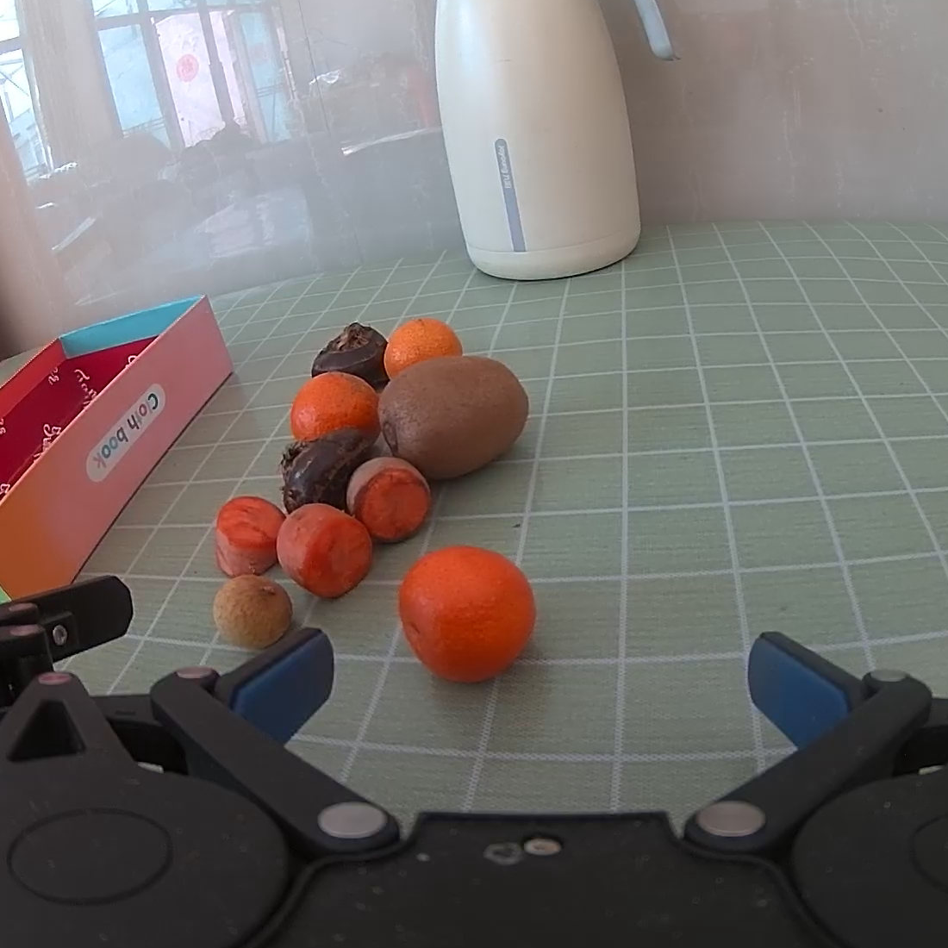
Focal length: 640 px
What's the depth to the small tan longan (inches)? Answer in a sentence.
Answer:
It's roughly 7.6 inches from the lens.
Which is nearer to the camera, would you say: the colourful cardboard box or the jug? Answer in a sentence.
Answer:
The colourful cardboard box is in front.
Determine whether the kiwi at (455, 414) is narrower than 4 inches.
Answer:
yes
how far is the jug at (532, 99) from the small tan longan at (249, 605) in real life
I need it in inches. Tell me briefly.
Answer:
Around 12.8 inches, point to point.
